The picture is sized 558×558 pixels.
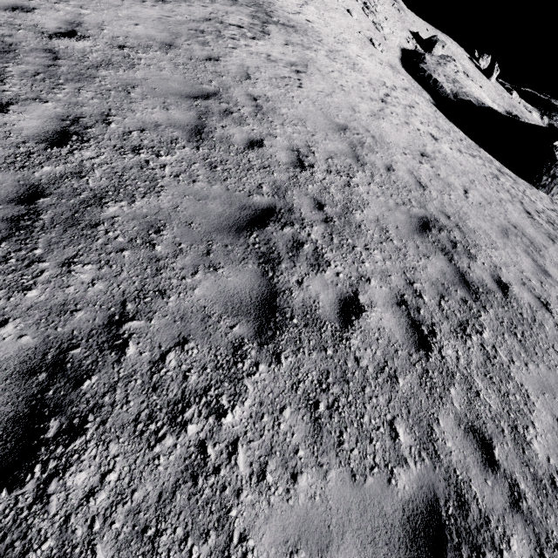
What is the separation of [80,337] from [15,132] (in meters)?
3.48

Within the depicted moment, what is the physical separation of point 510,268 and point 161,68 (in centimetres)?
937

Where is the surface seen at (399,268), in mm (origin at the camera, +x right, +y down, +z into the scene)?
(2044, -184, 4723)

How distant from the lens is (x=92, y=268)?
289 cm

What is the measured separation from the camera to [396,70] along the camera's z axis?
26.3 meters

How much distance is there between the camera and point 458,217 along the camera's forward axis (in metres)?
7.47

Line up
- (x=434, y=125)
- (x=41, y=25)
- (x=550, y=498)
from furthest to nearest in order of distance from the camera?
(x=434, y=125) → (x=41, y=25) → (x=550, y=498)

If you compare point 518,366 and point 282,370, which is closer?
point 282,370

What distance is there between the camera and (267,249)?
3.89m

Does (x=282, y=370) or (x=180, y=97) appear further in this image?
(x=180, y=97)

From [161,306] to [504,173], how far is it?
95.1 feet

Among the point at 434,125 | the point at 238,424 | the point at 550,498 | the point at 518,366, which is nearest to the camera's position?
the point at 238,424

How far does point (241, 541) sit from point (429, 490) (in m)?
1.73

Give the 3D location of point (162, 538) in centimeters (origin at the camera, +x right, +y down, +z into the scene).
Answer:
(-74, 165, 178)

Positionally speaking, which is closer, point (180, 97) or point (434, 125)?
point (180, 97)

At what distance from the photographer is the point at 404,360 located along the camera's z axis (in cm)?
340

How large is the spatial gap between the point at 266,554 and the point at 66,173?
182 inches

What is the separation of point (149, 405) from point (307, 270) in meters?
2.46

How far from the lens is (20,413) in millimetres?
1959

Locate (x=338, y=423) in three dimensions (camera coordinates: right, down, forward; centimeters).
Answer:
(56, 136, 263)

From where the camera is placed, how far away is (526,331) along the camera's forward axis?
15.9ft

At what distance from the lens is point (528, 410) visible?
359 centimetres

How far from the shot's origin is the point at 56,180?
3.57 meters
